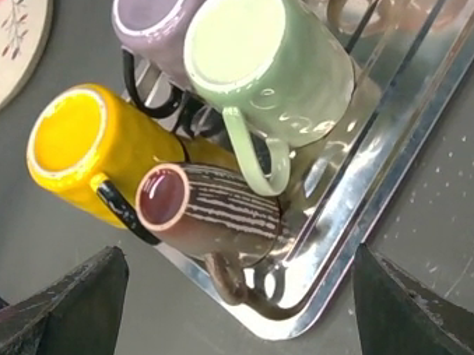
If this photo were rotated 90 degrees clockwise, would the yellow mug @ (92, 139) be above or below the pale green mug @ (263, 60)?
A) below
B) above
Answer: B) above
Which way should the camera turn, right or left, for the metal tray @ (415, 20) to still be visible after whatever is at the centre of the current view has left the frame?
A) right
B) left
Answer: A) right
If someone blew on the yellow mug @ (92, 139) from the side facing the middle of the photo, which way would it drift in the image, left or right?
A) left
B) right
Answer: A) left
